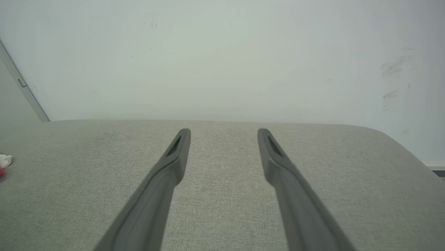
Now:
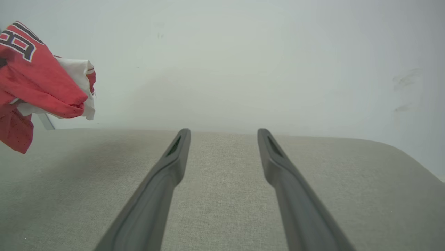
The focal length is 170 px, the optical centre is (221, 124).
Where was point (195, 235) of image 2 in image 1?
[192, 211]
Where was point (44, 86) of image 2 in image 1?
moved
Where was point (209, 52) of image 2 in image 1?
[202, 41]
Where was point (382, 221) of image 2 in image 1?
[363, 196]
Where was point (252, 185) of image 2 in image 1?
[245, 167]
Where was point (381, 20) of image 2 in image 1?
[370, 8]
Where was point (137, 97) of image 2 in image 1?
[132, 87]
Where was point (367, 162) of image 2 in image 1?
[353, 145]
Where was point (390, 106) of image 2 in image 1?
[379, 93]
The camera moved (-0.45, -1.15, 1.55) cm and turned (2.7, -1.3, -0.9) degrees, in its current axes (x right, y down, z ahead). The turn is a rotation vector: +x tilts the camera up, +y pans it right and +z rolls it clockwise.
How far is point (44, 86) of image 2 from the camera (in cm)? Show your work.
Match in image 1: it moved, so can't triangulate
Estimated depth: about 21.7 cm
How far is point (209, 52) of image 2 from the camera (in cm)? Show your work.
Match in image 1: (202, 41)
Lens distortion: small
With the camera's turn undone = (202, 41) rotated by (-2.7, 1.3, 0.9) degrees = (207, 51)
Disparity in x = 207 - 209 = -2 px, too small to triangulate
Estimated depth: about 52.0 cm
